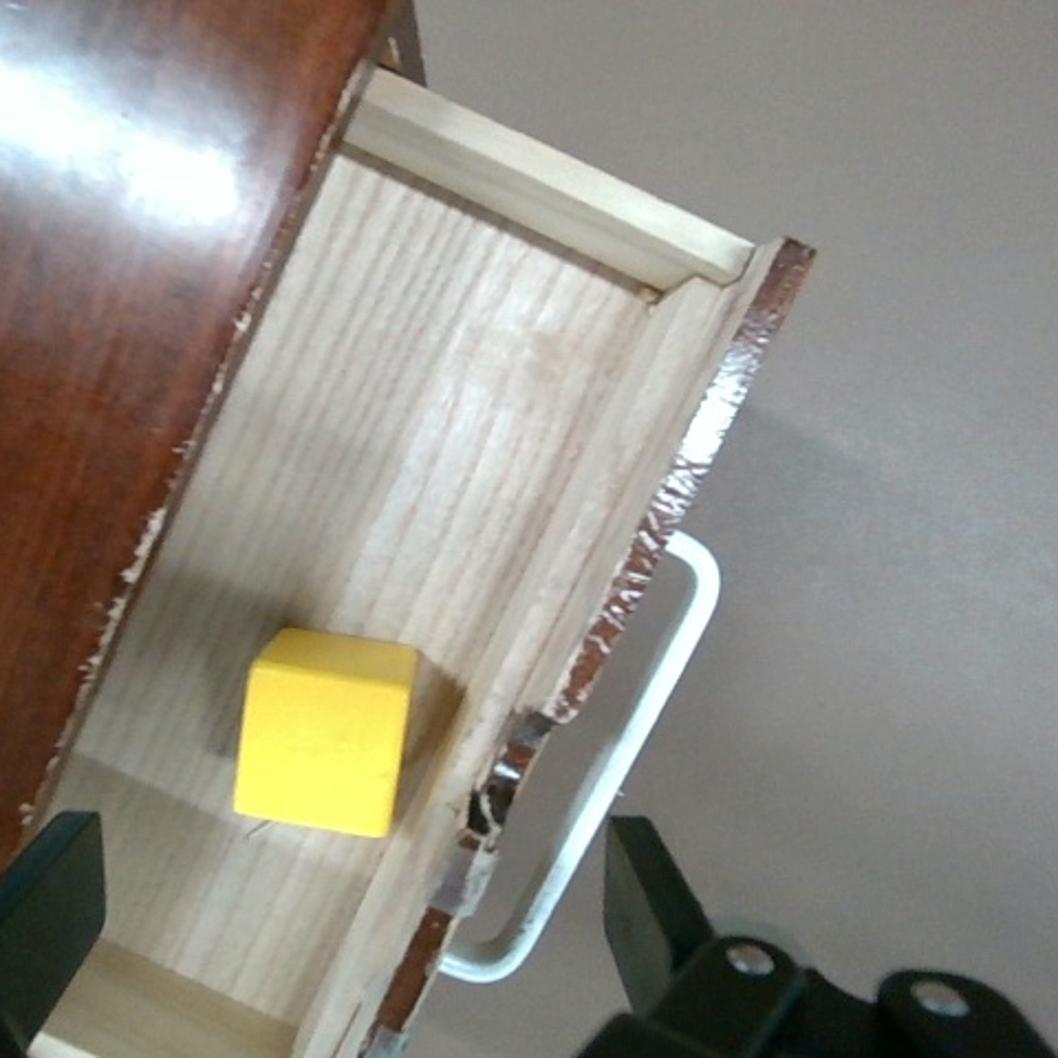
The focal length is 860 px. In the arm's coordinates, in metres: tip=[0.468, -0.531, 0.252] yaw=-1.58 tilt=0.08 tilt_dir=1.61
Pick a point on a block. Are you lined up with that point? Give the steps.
Block: pixel (329, 730)
Going straight down, the gripper lands at: (397, 718)
Error right in the picture ≈ -0.021 m
Error up in the picture ≈ -0.003 m
Picture right, in the arm's axes = (cos(yaw), sin(yaw)) = (cos(-1.58), sin(-1.58)) = (-0.009, -1.000)
Picture up, in the arm's axes = (-sin(yaw), cos(yaw)) = (1.000, -0.009)
Move = error right × picture right + error up × picture up = -0.021 × (-0.009, -1.000) + (-0.003) × (1.000, -0.009) = (-0.003, 0.021) m
New position = tip + move = (0.468, -0.531) + (-0.003, 0.021) = (0.465, -0.510) m
Length of the move = √((-0.003)² + 0.021²) = 0.021 m
Lined up (within 0.02 m)? 0.021 ≥ 0.02, so no
